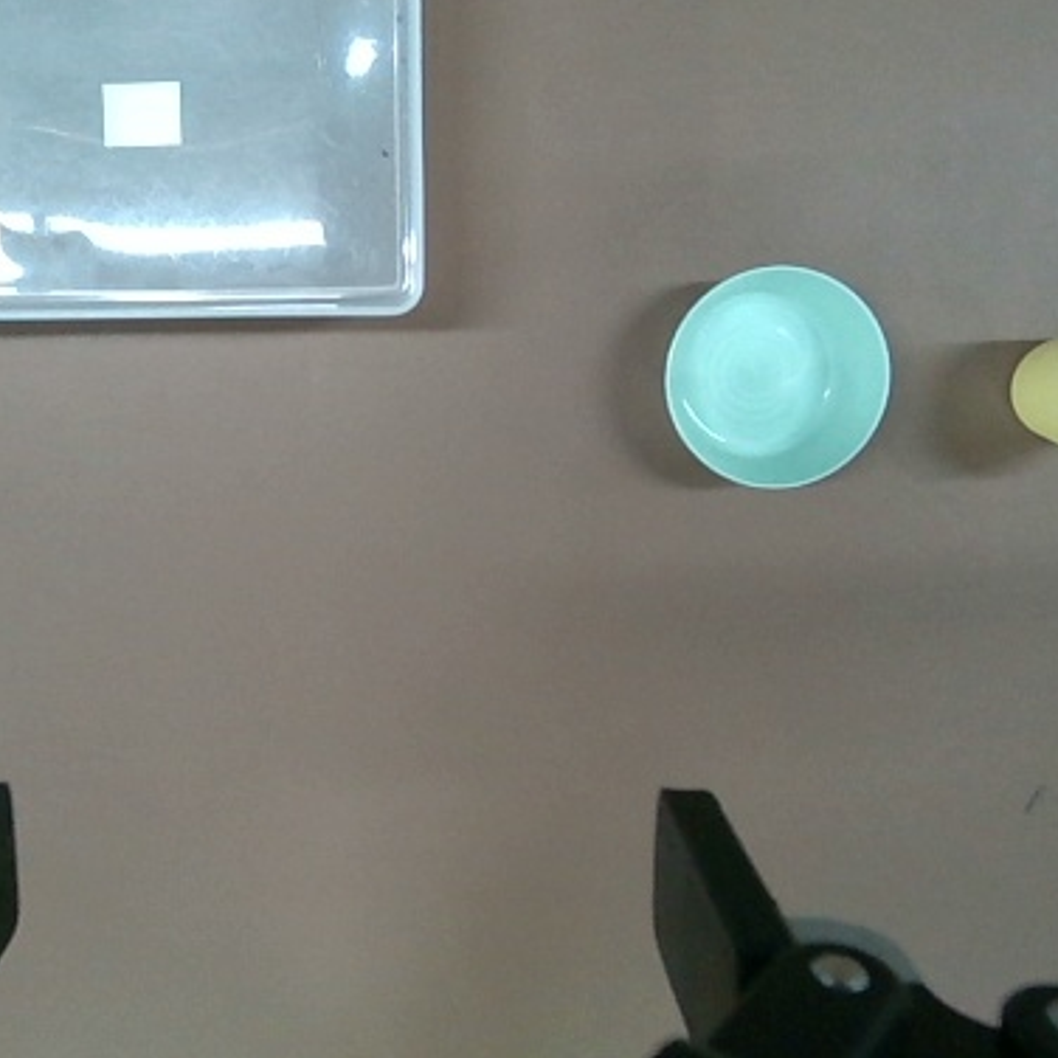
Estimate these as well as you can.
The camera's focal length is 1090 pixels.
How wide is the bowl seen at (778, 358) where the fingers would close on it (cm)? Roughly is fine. 12 cm
